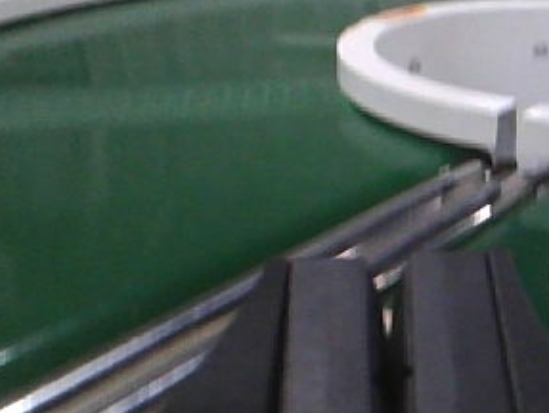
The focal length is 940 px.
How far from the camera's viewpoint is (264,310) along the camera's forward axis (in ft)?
0.363

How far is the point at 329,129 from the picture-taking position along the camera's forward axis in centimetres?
83.9

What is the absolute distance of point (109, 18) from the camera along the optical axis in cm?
139.7

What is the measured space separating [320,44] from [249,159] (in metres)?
0.459

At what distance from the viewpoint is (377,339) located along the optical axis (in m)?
0.105

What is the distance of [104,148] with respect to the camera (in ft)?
2.638

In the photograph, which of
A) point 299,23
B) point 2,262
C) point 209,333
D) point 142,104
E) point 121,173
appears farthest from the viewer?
point 299,23

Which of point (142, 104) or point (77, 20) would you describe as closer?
point (142, 104)

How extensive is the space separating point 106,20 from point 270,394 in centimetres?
133.9

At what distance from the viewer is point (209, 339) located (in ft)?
1.729

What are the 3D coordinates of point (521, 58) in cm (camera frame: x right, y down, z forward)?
(33.2, -19.8, 124.8)

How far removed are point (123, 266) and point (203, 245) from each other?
2.07 inches

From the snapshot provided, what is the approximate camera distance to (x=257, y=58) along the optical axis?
44.15 inches

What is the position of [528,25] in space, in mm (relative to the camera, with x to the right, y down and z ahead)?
(342, -242, 1241)

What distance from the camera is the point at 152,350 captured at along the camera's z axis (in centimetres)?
52.2

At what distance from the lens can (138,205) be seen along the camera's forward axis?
68.0cm

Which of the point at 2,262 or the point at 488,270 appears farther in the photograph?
the point at 2,262

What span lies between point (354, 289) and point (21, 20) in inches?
53.44

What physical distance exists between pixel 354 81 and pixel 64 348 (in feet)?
1.551

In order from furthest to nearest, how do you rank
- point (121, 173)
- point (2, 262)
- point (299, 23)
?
point (299, 23) > point (121, 173) > point (2, 262)

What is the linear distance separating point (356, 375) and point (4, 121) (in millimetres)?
832

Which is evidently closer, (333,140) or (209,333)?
(209,333)

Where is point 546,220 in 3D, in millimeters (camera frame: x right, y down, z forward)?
(191, 11, 663)
